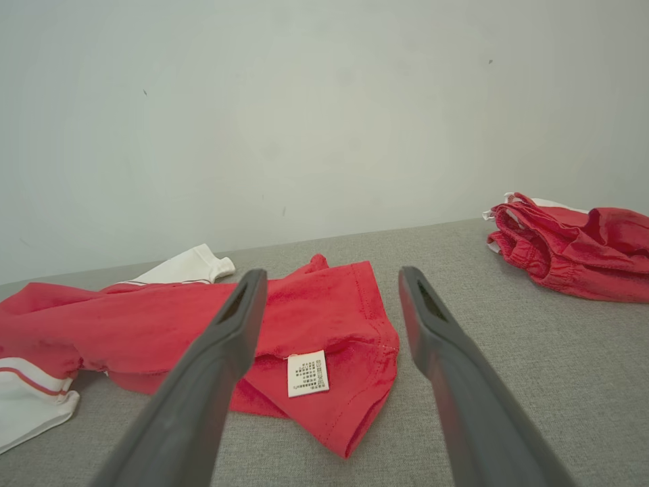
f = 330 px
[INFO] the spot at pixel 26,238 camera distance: 72 centimeters
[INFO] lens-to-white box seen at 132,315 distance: no white box in this image
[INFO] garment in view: yes
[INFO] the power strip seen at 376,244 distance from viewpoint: no power strip in this image
